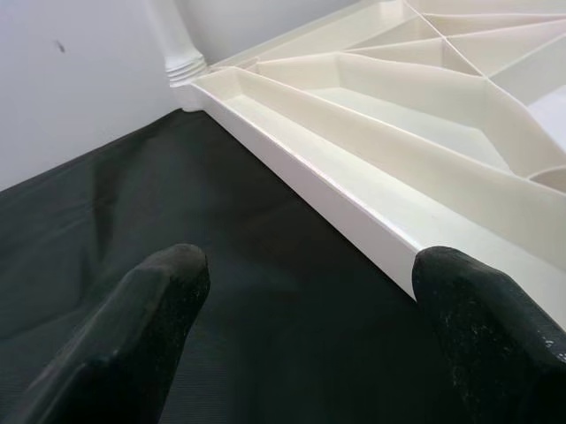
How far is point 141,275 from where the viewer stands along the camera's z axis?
74 millimetres

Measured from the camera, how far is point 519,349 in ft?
0.196

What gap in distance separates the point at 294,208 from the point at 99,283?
4.80 inches

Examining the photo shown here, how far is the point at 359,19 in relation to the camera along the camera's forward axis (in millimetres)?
399

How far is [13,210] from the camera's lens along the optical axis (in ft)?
1.074

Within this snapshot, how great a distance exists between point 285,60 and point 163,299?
32.4 cm

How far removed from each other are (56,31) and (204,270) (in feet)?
1.297

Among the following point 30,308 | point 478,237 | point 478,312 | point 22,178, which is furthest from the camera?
point 22,178

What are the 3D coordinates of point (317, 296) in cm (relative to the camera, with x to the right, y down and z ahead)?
(1.4, 3.7, 15.8)

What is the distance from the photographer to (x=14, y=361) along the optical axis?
0.583ft

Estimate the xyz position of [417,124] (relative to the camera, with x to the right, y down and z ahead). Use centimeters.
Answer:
(8.5, -5.6, 23.0)

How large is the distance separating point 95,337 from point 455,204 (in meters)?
0.162

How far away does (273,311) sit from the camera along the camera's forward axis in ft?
0.518

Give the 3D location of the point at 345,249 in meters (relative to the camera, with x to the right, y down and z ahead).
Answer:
(0.029, 0.018, 0.174)

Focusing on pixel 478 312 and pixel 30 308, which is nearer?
pixel 478 312

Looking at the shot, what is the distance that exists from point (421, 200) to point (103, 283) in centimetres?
18.4

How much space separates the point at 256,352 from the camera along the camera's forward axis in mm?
142

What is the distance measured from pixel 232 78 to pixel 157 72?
0.096 metres

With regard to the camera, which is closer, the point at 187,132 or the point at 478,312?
the point at 478,312

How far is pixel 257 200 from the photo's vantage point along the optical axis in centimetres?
23.1

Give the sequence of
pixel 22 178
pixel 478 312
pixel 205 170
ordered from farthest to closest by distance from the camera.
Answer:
pixel 22 178
pixel 205 170
pixel 478 312

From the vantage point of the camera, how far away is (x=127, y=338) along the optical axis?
6.1cm

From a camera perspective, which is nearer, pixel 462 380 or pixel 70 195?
pixel 462 380
